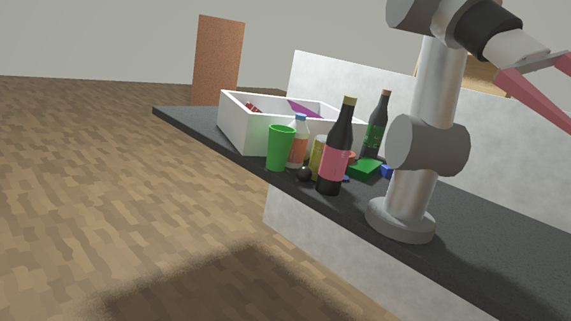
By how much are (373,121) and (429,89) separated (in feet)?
1.621

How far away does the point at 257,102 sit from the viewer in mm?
1210

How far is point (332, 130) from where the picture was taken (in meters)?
0.766

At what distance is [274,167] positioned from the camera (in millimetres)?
876

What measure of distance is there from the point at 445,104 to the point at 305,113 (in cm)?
55.8

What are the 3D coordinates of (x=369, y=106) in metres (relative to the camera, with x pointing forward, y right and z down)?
(1.447, 0.354, -0.228)

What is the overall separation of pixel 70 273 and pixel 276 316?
2.723 ft

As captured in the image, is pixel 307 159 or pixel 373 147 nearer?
pixel 307 159

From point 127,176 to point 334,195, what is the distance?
5.931 ft

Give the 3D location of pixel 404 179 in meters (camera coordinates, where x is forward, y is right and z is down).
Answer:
(0.655, 0.227, 0.037)

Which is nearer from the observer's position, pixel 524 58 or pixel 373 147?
pixel 524 58

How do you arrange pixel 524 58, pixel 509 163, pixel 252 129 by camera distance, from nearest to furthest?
pixel 524 58
pixel 252 129
pixel 509 163

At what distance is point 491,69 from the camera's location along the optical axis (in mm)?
2069

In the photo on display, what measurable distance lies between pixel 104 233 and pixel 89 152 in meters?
1.061

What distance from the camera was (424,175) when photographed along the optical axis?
0.639m

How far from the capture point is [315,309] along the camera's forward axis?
1421mm

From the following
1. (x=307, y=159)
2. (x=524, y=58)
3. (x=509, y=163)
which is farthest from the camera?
(x=509, y=163)

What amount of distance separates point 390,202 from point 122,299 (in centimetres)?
110.8

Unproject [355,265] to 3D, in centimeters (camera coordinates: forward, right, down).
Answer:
(159.0, 32.7, 49.0)

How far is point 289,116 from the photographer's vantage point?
0.960 m

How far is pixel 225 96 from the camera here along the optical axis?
1104 mm

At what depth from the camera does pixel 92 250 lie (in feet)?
4.918
